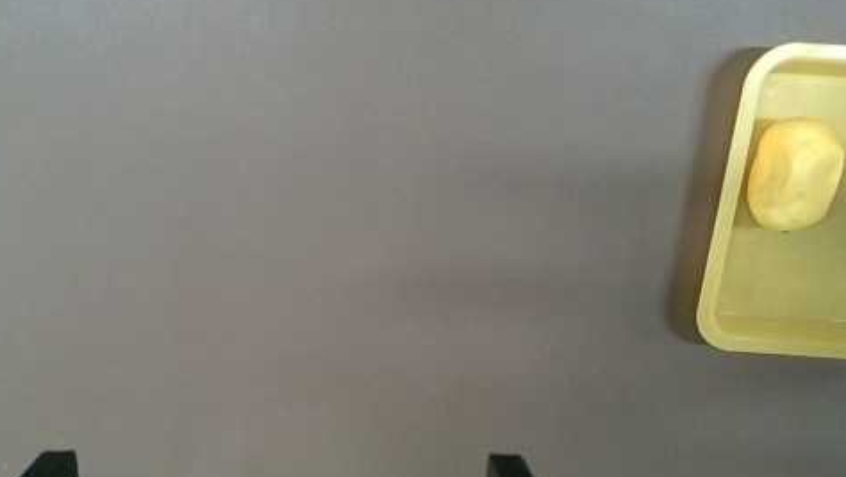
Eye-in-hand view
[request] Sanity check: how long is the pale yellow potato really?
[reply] 3.6 in.
